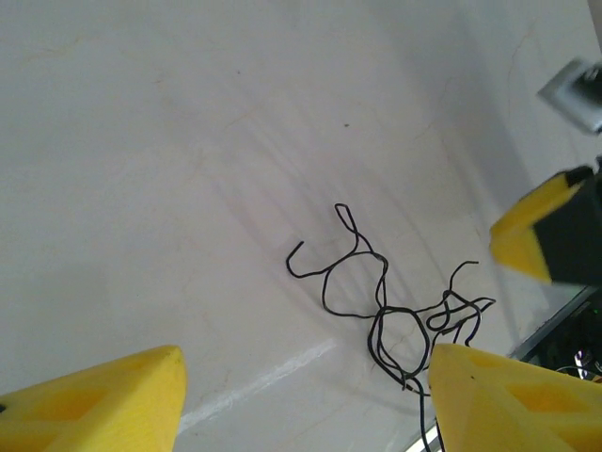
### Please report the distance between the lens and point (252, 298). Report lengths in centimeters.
22.1

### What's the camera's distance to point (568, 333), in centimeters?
38.9

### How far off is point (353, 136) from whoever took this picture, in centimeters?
28.0

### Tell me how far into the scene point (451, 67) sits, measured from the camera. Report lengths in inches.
14.1

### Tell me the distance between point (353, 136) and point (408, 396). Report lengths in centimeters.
19.9

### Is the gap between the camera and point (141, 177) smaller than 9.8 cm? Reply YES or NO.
NO

